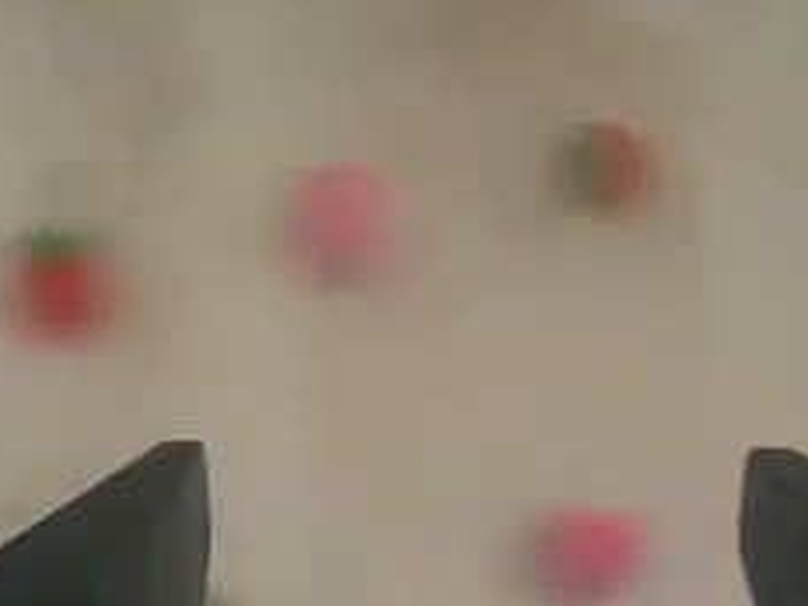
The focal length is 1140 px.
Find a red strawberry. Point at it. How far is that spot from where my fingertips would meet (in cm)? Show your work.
Where the fingertips would meet: at (478, 538), depth: about 10.9 cm
Red strawberry: at (68, 288), depth: about 32.9 cm
Forward = object depth - fingertip depth = 32.9 - 10.9 = 22.0 cm
Right of the fingertips: about -9.8 cm
Down from the fingertips: about -3.5 cm
Straight-line distance = sqrt(forward^2 + right^2 + down^2) = sqrt(22.0^2 + (-9.8)^2 + (-3.5)^2) = 24.3 cm
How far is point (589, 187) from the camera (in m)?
0.353
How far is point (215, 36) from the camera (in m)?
0.359
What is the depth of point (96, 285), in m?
0.332
